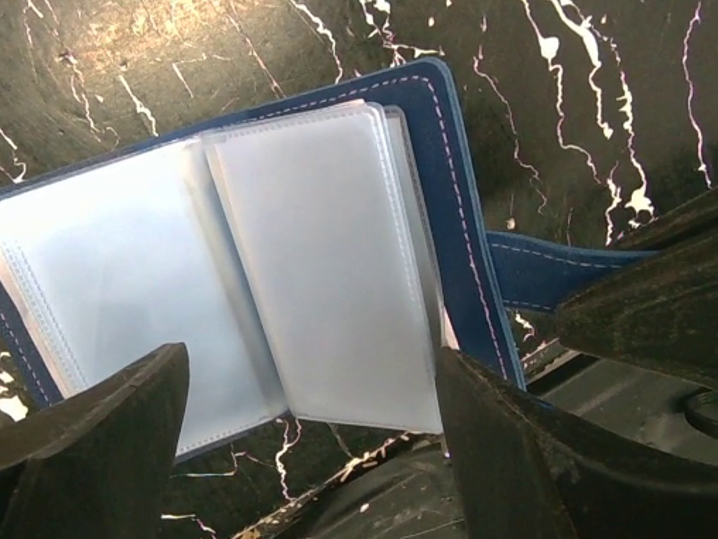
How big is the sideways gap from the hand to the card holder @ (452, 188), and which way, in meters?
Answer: 0.032 right
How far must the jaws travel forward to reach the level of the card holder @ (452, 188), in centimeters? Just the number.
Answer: 1.5
